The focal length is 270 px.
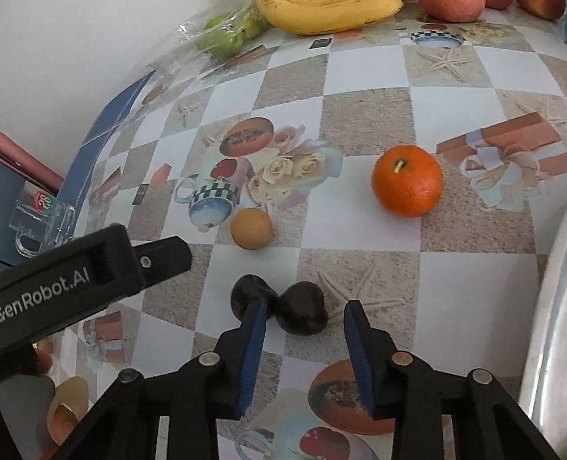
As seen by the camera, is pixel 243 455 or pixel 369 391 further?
pixel 243 455

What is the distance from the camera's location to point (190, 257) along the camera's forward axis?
5.37 inches

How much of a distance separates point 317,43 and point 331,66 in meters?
0.057

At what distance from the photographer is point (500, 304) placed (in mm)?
96

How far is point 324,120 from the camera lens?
0.608 feet

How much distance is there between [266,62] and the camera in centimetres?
25.3

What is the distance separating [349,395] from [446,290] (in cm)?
7.0

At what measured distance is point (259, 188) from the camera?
18.7 centimetres

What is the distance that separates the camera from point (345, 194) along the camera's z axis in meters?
0.156

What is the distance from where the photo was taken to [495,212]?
0.112 m

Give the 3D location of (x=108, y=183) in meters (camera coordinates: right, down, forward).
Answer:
(-0.245, -0.065, 0.320)

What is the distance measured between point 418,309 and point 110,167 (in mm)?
406

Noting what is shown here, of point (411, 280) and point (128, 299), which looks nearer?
point (411, 280)

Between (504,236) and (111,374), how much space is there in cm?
31.7

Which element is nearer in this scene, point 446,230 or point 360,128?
point 446,230

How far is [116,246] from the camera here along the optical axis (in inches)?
2.65

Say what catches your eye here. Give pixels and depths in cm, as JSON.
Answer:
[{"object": "counter", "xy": [360, 119], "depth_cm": 17.1}, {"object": "orange", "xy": [406, 179], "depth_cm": 11.3}]

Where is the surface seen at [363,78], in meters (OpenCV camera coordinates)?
(0.061, -0.120, 0.184)
